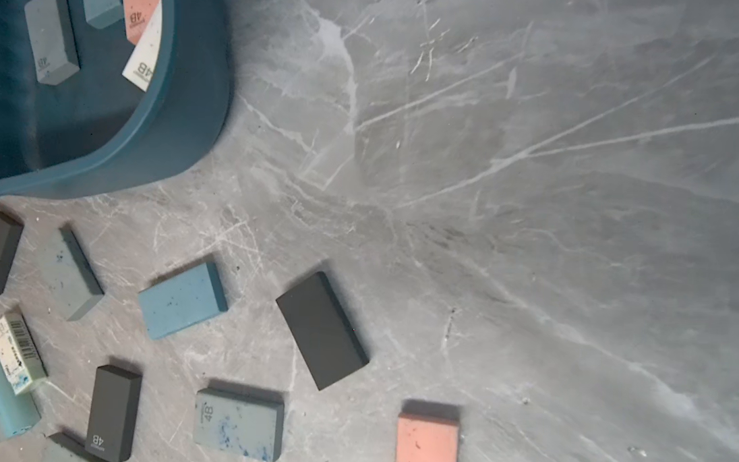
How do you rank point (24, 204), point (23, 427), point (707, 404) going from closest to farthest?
1. point (707, 404)
2. point (23, 427)
3. point (24, 204)

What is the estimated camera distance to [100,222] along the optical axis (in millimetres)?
242

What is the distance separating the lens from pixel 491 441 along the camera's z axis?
0.19 metres

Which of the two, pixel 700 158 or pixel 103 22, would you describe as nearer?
pixel 700 158

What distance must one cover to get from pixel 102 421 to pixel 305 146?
0.17 meters

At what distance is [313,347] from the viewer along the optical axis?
0.654 feet

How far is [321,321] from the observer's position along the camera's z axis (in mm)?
199

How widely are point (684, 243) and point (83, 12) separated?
312 millimetres

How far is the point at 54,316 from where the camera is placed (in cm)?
24.3

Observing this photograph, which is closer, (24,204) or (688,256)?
(688,256)

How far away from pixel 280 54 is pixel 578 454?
0.21 metres

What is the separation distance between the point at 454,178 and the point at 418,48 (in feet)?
0.18

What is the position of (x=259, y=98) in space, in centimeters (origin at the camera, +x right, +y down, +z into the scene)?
(-5.6, -6.0, 22.8)

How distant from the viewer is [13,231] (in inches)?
9.79

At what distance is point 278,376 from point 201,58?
0.14 meters

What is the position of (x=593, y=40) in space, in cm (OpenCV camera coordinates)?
(8.4, -6.6, 19.9)

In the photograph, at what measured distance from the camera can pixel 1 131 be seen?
0.24m

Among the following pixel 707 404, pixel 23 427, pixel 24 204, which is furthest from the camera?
pixel 24 204

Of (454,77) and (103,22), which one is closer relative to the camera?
(454,77)

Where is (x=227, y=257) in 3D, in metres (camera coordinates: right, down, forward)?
(-0.073, 0.013, 0.223)

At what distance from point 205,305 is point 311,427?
0.07 meters

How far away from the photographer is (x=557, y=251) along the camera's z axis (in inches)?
7.58

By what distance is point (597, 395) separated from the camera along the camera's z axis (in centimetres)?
18.3
